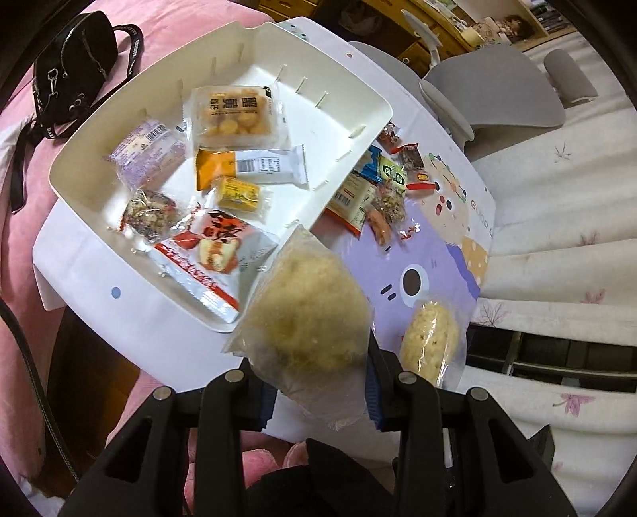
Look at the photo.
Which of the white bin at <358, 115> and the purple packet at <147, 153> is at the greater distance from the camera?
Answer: the white bin
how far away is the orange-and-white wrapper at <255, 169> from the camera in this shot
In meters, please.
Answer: 0.252 m
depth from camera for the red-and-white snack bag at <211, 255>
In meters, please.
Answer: 0.184 m
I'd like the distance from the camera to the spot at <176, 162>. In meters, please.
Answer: 0.227 m
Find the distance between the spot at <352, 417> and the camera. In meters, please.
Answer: 0.112 m
